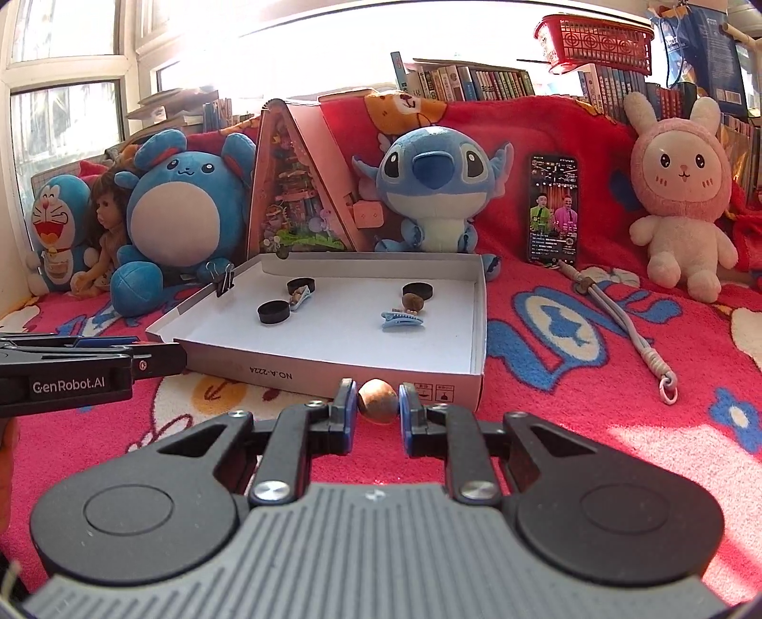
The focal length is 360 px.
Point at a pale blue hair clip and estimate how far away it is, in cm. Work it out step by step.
Pixel: (393, 319)
Edge pixels: (384, 319), (420, 317)
Span in the image = sqrt((420 - 384)**2 + (319 - 317)**2) = 36 px
Physical span ~ 3.3 cm
Depth = focal length * physical span / span in the image = 360 * 3.3 / 36 = 33.0 cm
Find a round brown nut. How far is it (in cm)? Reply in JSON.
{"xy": [411, 302], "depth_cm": 35.5}
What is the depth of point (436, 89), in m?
0.501
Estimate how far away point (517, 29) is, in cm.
49.7
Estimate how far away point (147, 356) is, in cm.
15.4
